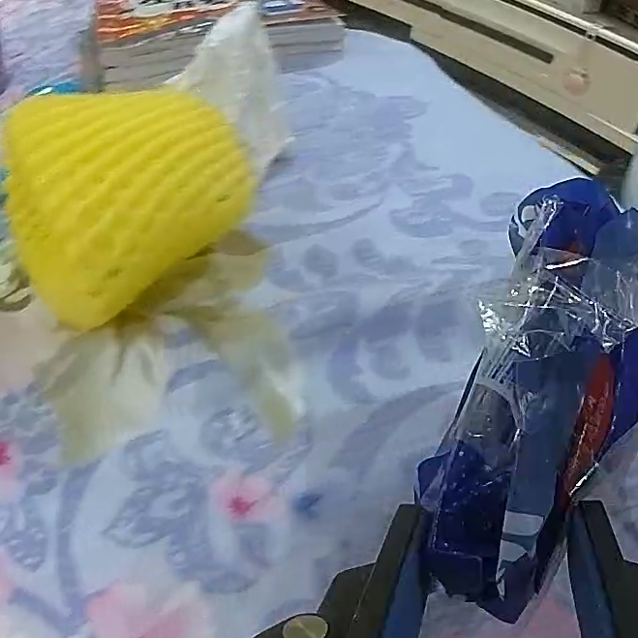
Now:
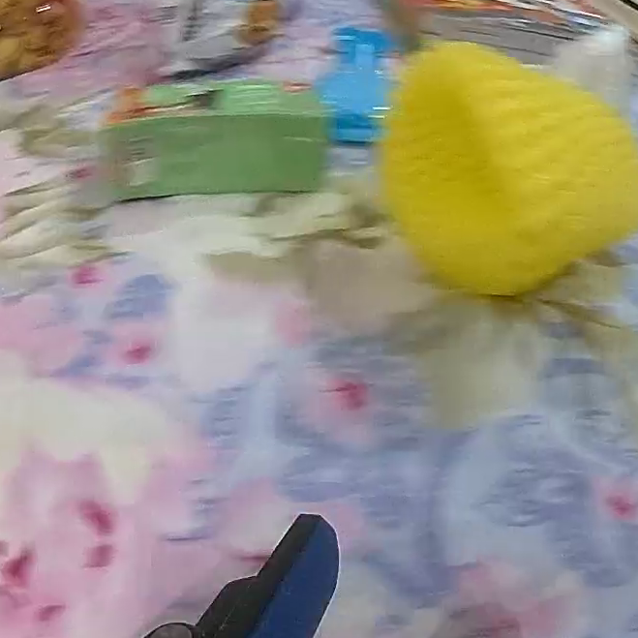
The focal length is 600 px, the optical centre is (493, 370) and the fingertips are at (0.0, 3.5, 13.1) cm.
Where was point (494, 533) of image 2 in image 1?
[119, 556]
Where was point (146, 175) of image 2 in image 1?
out of view
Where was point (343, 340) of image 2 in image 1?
out of view
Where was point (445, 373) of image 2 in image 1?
[76, 410]
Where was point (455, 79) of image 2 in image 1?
[10, 140]
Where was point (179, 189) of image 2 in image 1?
out of view
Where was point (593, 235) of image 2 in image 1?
[174, 239]
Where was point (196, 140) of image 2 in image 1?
out of view
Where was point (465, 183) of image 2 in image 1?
[37, 232]
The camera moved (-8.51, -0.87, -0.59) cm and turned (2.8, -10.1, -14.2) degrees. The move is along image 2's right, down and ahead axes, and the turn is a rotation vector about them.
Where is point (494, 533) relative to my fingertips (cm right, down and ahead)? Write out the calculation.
In image 1: (119, 556)
Lens distortion: too large to triangulate
Estimated depth ≈ 14.9 cm
Right of the camera ≈ 0.0 cm
Down from the camera ≈ 4.2 cm
Offset = (right, down, depth) - fingertips = (0.0, 4.2, 14.9) - (0.0, 3.5, 13.1) = (0.0, 0.7, 1.8) cm
Between the fingers? no
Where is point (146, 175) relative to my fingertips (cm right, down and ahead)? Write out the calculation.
In image 1: out of view, so can't triangulate
Estimated depth ≈ 17.9 cm
Right of the camera ≈ -12.3 cm
Down from the camera ≈ -6.9 cm
Offset = (right, down, depth) - fingertips = (-12.3, -6.9, 17.9) - (0.0, 3.5, 13.1) = (-12.3, -10.4, 4.8) cm
Between the fingers? no
